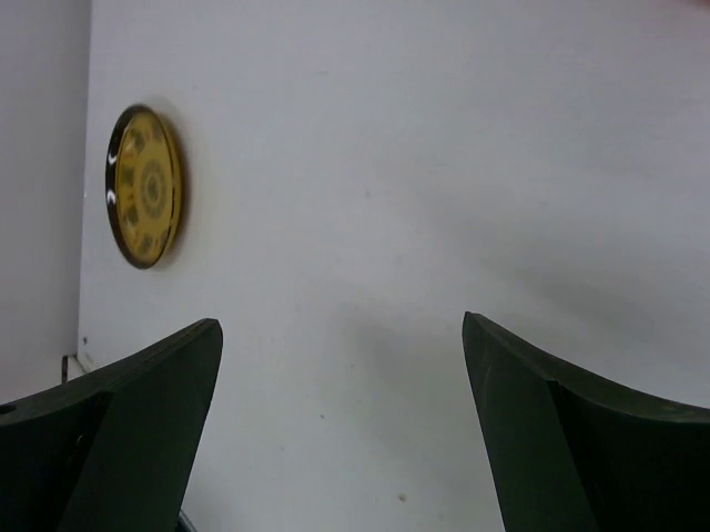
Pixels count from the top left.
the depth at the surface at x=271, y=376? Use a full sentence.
The depth of the surface at x=271, y=376 is 0.318 metres.
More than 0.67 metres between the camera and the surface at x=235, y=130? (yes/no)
No.
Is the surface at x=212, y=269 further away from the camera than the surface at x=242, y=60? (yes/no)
Yes.
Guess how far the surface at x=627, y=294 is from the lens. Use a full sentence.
The camera is separated from the surface at x=627, y=294 by 0.164 metres.
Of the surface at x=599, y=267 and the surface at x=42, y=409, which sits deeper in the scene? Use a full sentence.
As for the surface at x=599, y=267 and the surface at x=42, y=409, the farther away is the surface at x=599, y=267.
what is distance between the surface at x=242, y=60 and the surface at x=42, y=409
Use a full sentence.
The surface at x=242, y=60 and the surface at x=42, y=409 are 0.296 metres apart.
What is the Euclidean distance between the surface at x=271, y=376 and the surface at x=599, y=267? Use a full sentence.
The segment joining the surface at x=271, y=376 and the surface at x=599, y=267 has a length of 0.229 metres.
